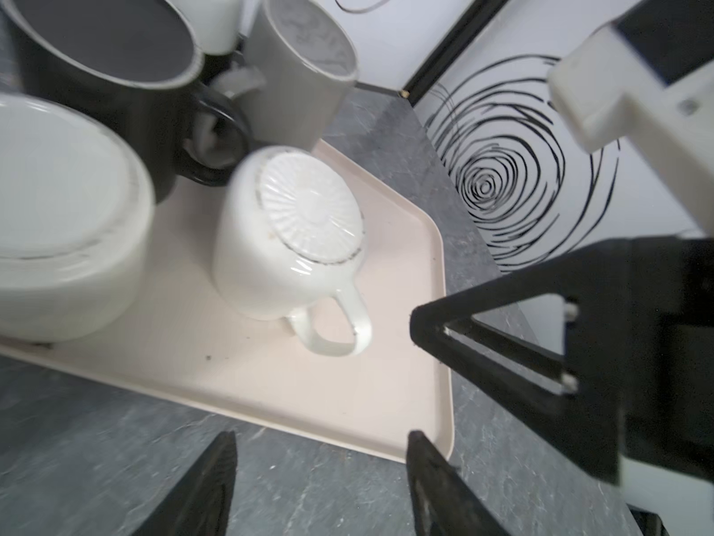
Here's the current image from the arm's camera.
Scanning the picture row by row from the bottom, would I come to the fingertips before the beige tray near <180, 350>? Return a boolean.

True

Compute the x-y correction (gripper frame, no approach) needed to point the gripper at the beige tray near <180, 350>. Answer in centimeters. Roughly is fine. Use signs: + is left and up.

9, -4

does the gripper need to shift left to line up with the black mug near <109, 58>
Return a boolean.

True

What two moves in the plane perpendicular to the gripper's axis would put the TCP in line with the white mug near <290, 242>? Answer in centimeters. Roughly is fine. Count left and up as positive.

1, 3

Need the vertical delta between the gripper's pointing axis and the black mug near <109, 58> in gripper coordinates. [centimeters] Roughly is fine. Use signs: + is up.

11

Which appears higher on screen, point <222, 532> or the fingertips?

The fingertips

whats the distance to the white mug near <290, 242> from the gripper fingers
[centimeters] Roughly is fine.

9

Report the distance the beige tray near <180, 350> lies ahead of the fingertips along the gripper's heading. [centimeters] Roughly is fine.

9

